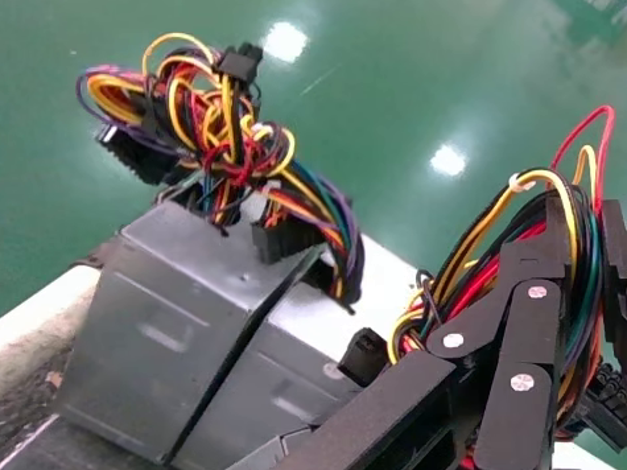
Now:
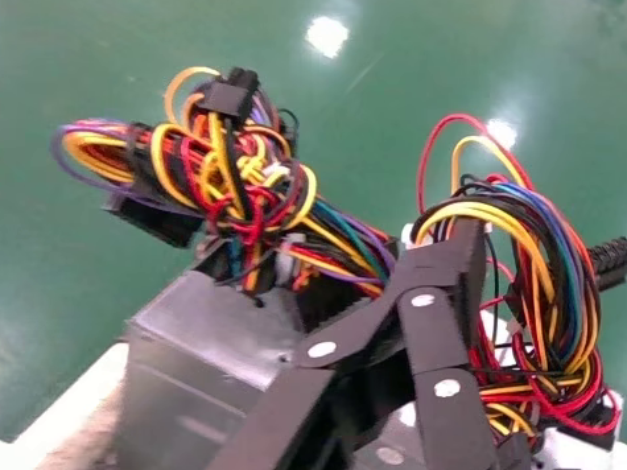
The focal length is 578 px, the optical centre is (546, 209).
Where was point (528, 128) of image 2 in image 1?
[477, 153]
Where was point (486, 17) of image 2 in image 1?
[449, 43]
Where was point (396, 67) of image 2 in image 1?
[355, 80]
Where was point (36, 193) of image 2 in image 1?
out of view
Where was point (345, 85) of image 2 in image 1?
[300, 88]
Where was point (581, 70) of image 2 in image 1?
[536, 104]
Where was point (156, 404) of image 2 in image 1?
[120, 311]
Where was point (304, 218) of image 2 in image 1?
[282, 170]
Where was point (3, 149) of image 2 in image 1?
out of view
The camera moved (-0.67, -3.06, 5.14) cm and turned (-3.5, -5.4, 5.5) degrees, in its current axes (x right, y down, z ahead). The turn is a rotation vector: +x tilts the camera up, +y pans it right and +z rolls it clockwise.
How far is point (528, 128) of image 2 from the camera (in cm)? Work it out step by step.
Match in image 1: (477, 153)
Lens distortion: small
Corrected for the turn = (477, 153) rotated by (3.5, 5.4, -5.5) degrees = (525, 122)
Shift in y = 122 - 128 = -6 px, too small to triangulate
Depth ~ 201.8 cm
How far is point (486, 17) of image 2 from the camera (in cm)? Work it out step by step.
Match in image 1: (449, 43)
Lens distortion: small
Corrected for the turn = (449, 43) rotated by (3.5, 5.4, -5.5) degrees = (486, 14)
Shift in y = 14 - 17 = -3 px, too small to triangulate
Depth ~ 236.7 cm
